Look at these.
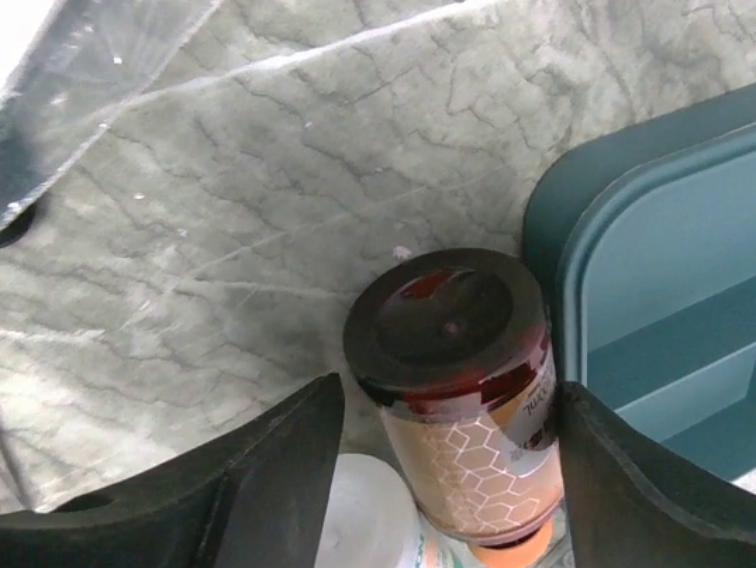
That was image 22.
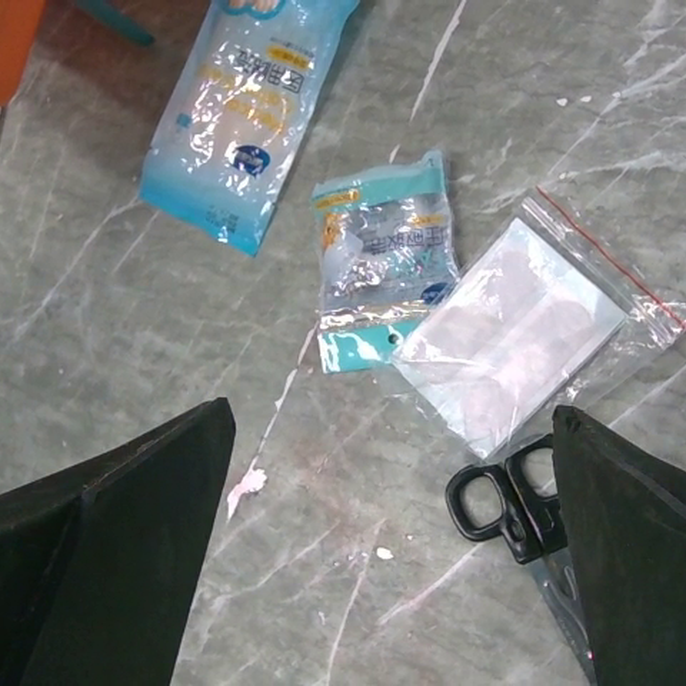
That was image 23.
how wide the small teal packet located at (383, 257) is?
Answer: About 0.067 m.
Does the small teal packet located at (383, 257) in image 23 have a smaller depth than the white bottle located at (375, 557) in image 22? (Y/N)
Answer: N.
